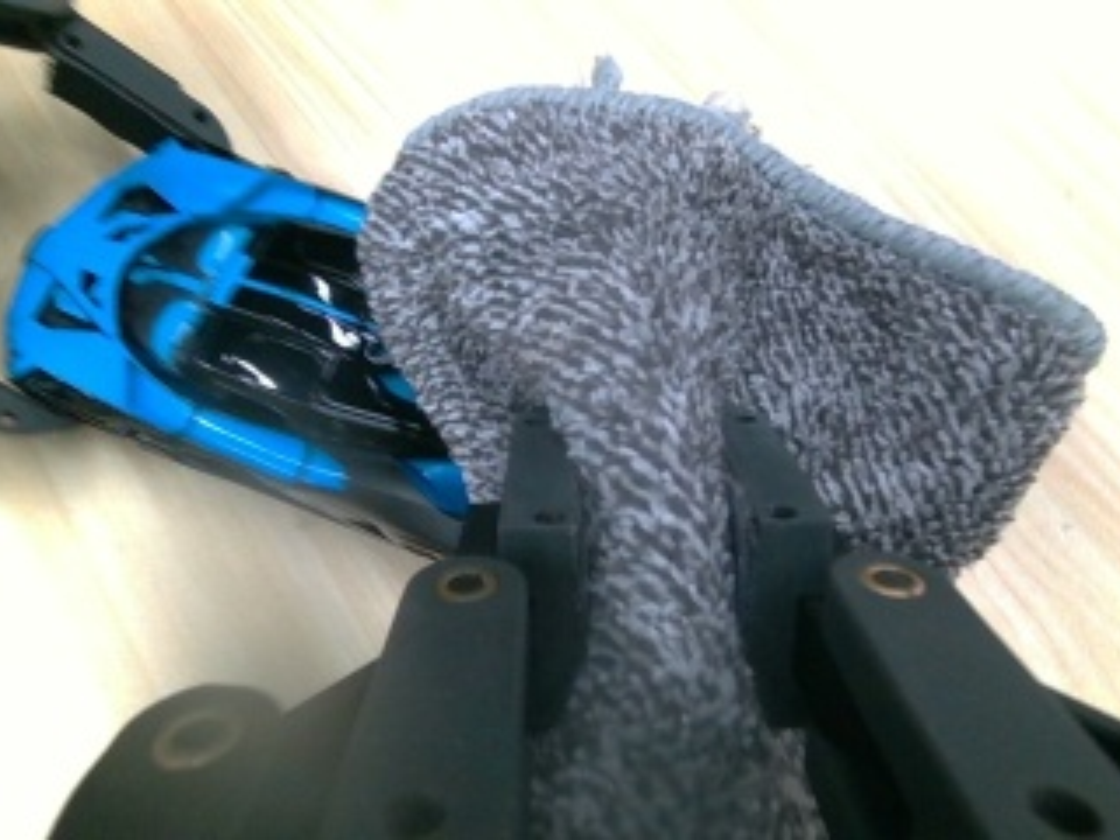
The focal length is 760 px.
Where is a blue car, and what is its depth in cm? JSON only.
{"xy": [190, 327], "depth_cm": 15.6}
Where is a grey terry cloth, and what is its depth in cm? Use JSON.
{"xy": [624, 271], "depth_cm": 9.3}
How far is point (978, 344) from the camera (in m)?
0.089
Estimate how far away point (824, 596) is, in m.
0.074
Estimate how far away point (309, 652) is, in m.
0.157
